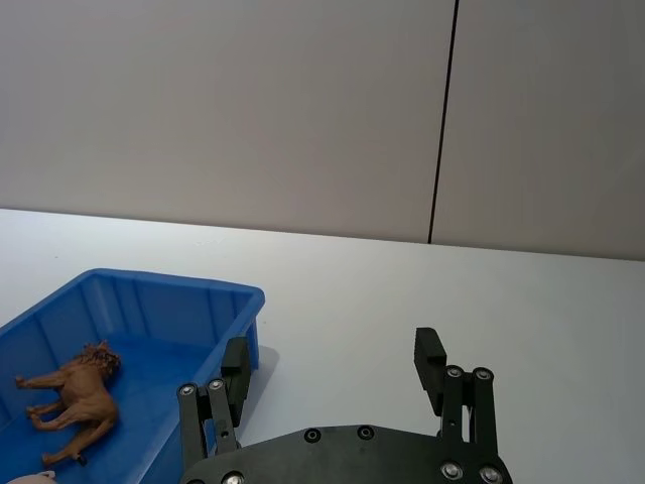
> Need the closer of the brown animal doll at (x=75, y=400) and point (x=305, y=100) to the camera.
the brown animal doll at (x=75, y=400)
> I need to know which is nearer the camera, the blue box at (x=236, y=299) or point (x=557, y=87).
the blue box at (x=236, y=299)
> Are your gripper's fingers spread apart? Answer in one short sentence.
Yes, the fingers are spread apart.
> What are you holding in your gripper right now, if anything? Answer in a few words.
Nothing, it's empty.
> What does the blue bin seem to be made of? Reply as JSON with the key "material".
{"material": "plastic"}
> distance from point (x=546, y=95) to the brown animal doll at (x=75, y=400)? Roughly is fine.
~55 centimeters
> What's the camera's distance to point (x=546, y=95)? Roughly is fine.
~46 centimeters
